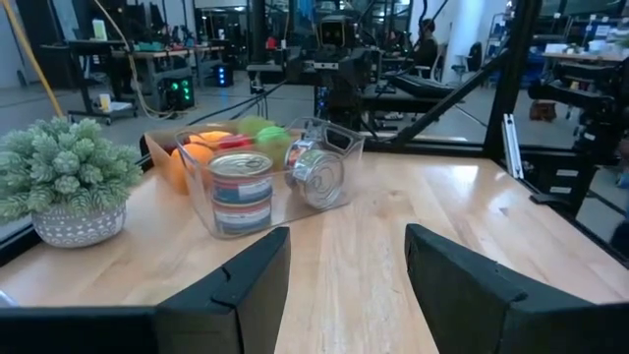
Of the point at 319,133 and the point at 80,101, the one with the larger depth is the point at 80,101.
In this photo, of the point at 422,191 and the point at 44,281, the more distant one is the point at 422,191.
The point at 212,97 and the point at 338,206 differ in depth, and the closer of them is the point at 338,206.
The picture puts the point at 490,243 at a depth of 41.8 centimeters.
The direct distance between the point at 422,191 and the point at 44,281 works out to 53.2 centimeters.
